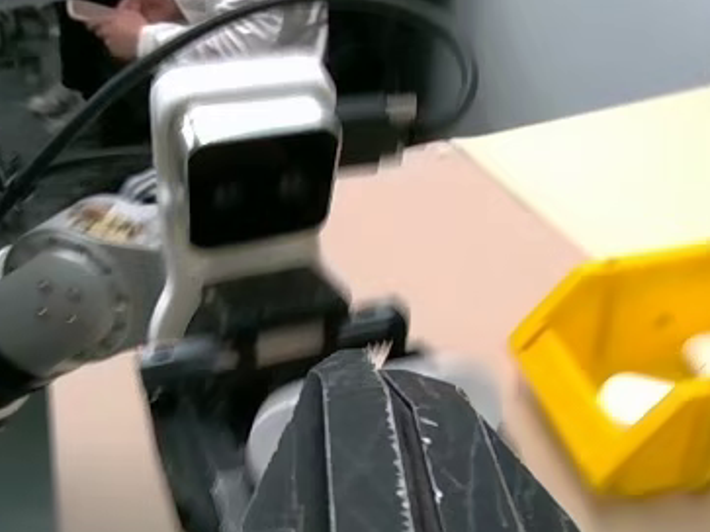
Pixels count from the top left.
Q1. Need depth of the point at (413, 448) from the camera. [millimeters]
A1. ~72 millimeters

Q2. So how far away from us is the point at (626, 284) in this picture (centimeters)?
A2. ~41.5 centimeters

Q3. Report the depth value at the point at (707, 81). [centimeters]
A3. ~89.7 centimeters

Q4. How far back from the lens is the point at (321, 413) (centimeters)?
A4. ~7.5 centimeters

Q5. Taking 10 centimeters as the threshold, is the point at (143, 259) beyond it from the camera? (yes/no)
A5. yes

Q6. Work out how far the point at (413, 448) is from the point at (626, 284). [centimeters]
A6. ~37.1 centimeters

